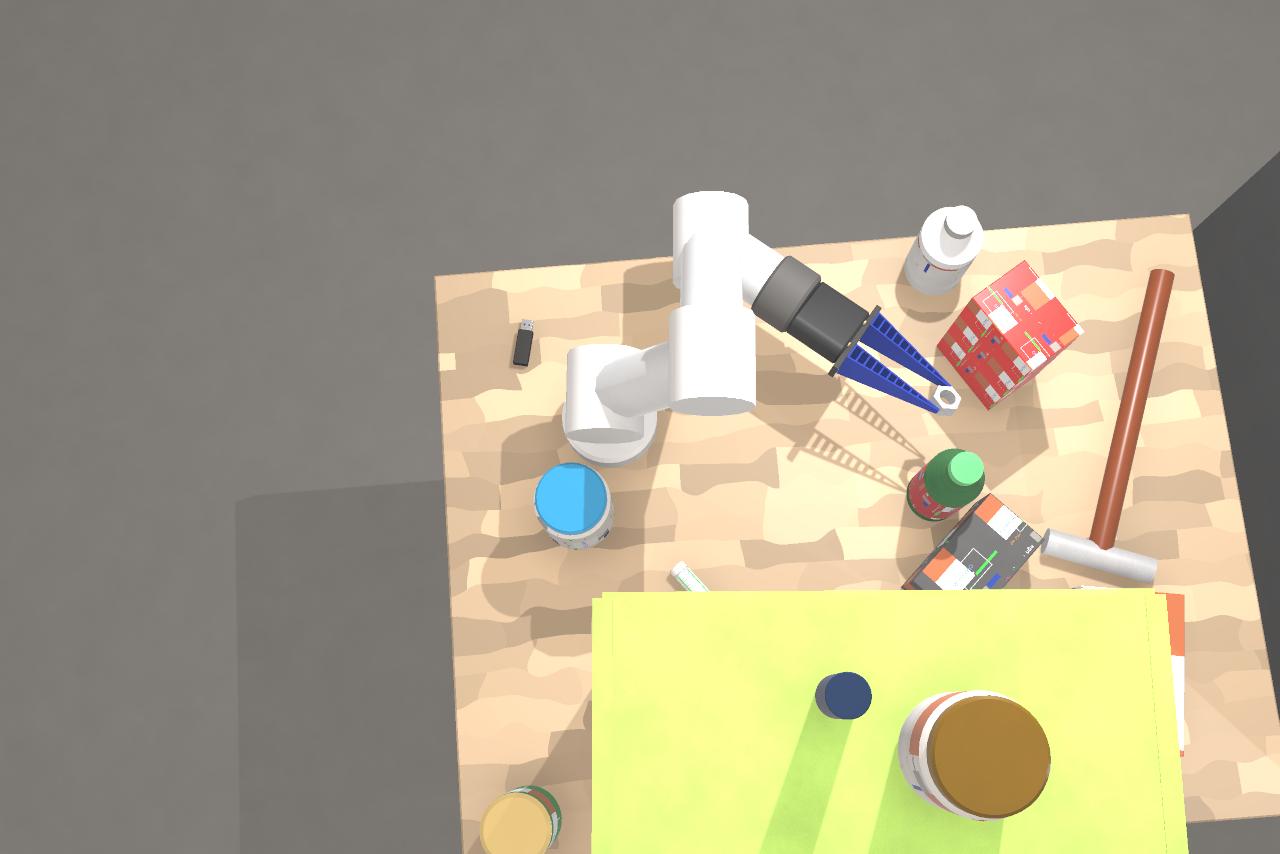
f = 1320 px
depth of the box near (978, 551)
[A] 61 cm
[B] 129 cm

B

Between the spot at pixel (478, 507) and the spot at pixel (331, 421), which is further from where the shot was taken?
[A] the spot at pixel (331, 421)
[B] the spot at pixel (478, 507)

A

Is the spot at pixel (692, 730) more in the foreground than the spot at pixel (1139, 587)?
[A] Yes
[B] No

A

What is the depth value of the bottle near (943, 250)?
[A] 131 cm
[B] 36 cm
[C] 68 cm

A

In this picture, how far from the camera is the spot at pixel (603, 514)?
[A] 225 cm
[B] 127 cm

B

